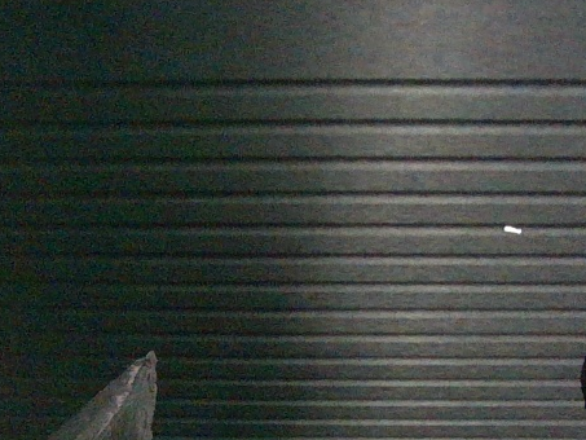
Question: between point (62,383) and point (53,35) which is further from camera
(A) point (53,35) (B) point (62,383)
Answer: B

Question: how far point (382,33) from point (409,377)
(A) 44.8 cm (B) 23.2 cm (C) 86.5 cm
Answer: B

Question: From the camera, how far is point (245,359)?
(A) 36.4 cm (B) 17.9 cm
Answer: A

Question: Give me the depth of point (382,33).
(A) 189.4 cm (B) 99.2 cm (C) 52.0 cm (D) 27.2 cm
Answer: D

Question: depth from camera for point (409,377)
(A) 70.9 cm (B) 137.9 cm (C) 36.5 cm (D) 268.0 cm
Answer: C

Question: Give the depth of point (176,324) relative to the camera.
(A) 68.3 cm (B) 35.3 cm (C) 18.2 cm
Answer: B

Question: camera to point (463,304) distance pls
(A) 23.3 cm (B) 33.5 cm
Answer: B

